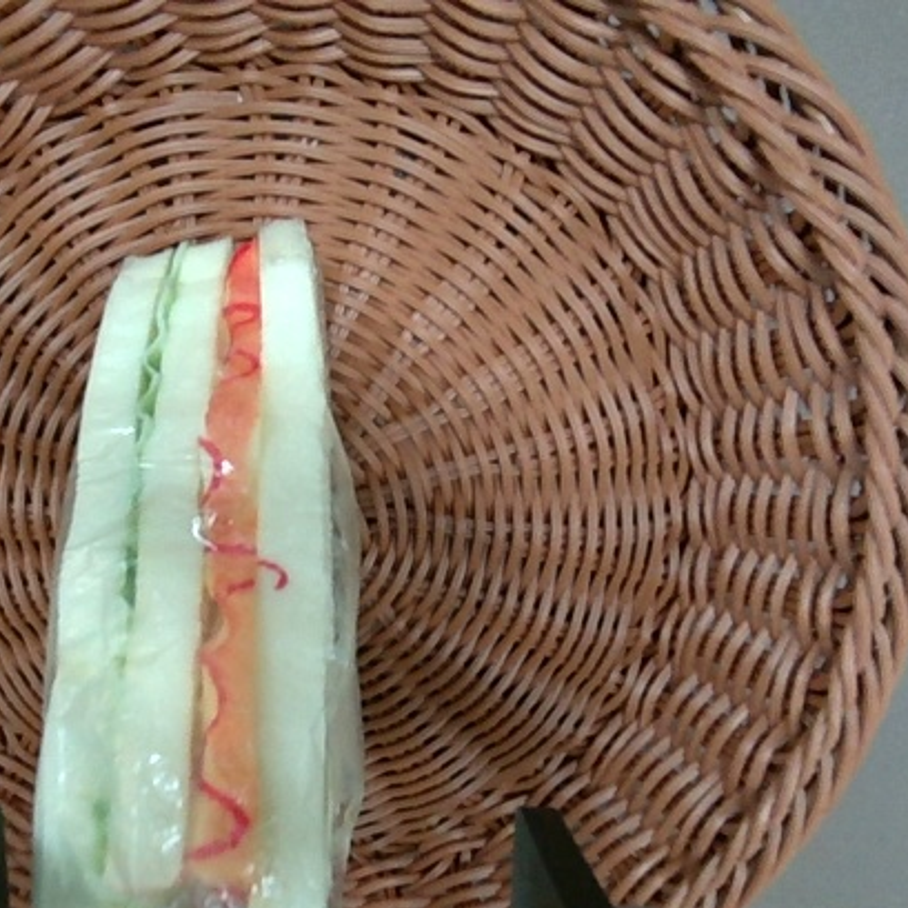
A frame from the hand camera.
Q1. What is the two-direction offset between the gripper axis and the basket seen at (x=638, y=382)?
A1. right by 9.1 cm / up by 8.3 cm

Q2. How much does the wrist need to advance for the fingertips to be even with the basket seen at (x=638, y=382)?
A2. 6.8 cm

